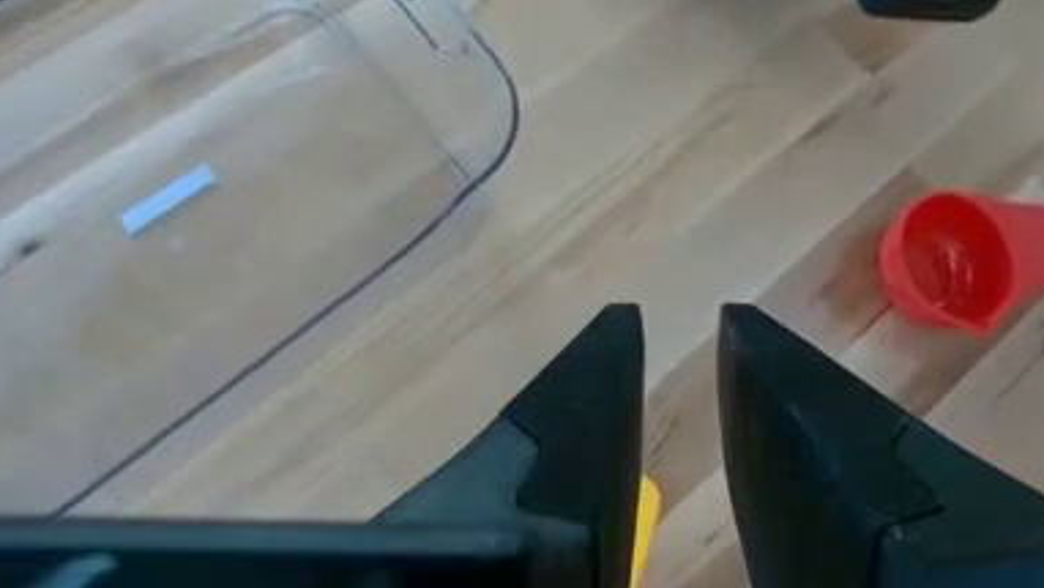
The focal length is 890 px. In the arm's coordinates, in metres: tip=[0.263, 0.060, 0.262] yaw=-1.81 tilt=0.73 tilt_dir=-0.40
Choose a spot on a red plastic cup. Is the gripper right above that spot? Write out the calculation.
Red plastic cup: at (977, 252)
Going straight down, the gripper lands at: (542, 476)
Gap right in the image ≈ 0.196 m
Gap up in the image ≈ 0.099 m
Image right, in the arm's axes = (cos(yaw), sin(yaw)) = (cos(-1.81), sin(-1.81)) = (-0.237, -0.972)
Image up, in the arm's axes = (-sin(yaw), cos(yaw)) = (0.972, -0.237)
Move = gap right * image right + gap up * image up = 0.196 * (-0.237, -0.972) + 0.099 * (0.972, -0.237) = (0.050, -0.214) m
New position = tip + move = (0.263, 0.060) + (0.050, -0.214) = (0.313, -0.154) m
Length of the move = sqrt(0.050^2 + (-0.214)^2) = 0.220 m
Lined up (within 0.02 m)? 0.220 >= 0.02, so no
